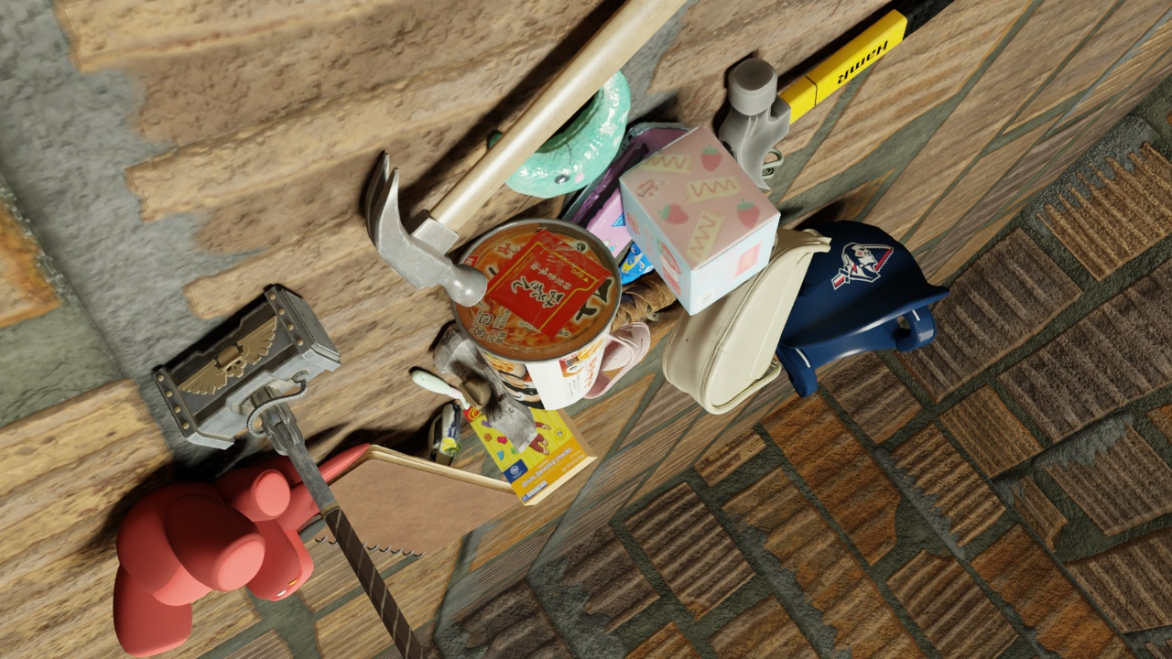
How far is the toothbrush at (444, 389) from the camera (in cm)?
82.2
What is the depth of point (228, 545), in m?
0.63
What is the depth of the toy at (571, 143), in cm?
56.3
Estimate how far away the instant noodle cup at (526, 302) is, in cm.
65.4
